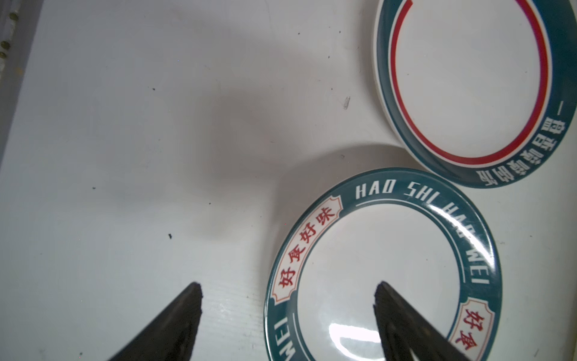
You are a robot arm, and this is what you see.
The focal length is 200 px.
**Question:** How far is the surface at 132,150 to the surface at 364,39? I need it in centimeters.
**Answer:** 17.6 cm

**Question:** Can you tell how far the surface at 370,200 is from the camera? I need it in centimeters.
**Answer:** 14.9 cm

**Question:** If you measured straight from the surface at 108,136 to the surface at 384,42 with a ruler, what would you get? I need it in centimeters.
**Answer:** 19.1 cm

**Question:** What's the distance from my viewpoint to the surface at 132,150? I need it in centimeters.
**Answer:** 13.0 cm

